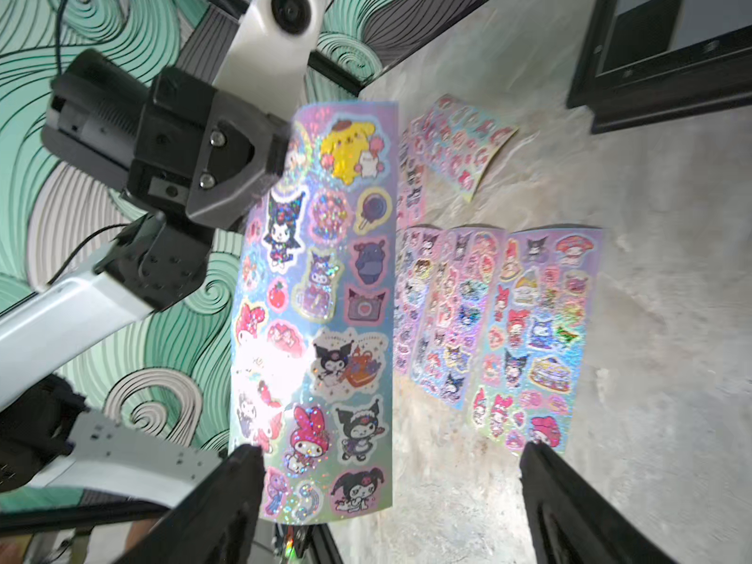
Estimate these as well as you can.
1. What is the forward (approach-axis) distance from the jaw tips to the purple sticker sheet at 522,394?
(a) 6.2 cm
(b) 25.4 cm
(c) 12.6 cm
(c) 12.6 cm
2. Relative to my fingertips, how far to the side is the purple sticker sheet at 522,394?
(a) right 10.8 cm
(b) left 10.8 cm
(a) right 10.8 cm
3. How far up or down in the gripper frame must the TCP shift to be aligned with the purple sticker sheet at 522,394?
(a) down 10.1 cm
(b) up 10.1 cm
(a) down 10.1 cm
